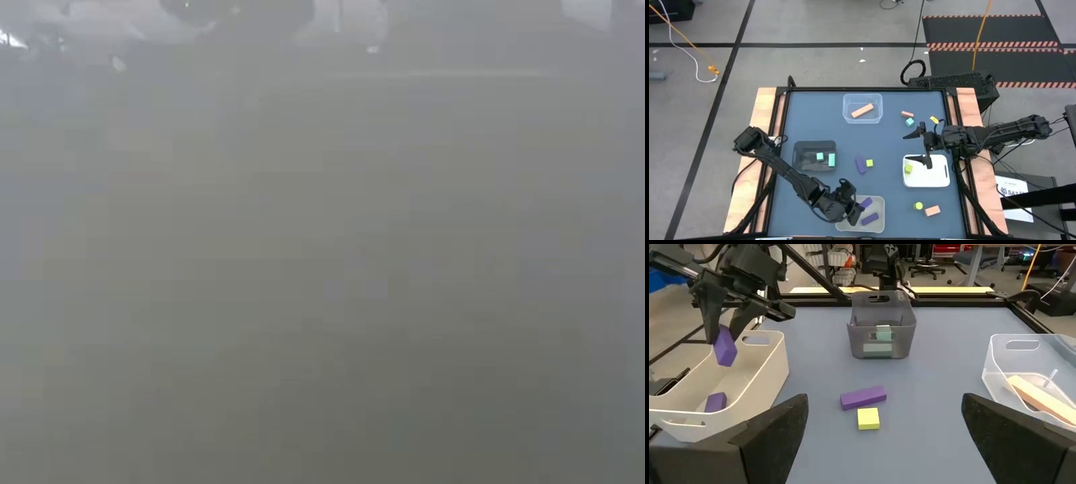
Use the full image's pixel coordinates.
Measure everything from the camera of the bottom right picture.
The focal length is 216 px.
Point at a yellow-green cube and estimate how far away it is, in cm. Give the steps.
Location: (868, 418)
Edges: (857, 419), (879, 418)
Size in the image = √((879 - 857)² + (419 - 418)²) = 22 px
Actual size ≈ 3.3 cm
Distance = focal length × actual size / size in the image = 216 × 3.3 / 22 = 32.4 cm
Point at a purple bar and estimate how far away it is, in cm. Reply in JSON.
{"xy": [862, 396], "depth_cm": 35.4}
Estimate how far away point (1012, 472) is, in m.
0.075
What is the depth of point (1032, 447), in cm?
6.7
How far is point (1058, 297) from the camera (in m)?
2.142
